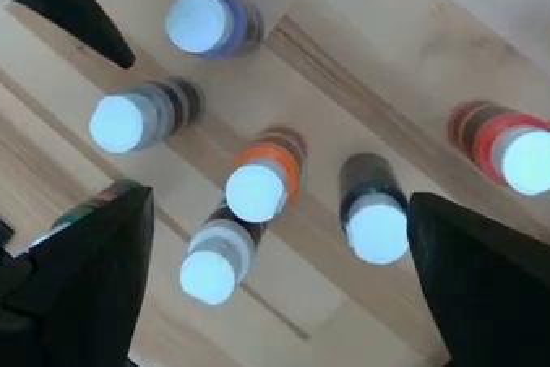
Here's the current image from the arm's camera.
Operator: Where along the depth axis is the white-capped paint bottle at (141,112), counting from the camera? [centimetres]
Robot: Approximately 24.0 centimeters.
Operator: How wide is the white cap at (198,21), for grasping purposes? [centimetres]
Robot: Approximately 2.7 centimeters.
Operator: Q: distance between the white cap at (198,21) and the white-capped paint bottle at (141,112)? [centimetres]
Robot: Approximately 4.9 centimeters.
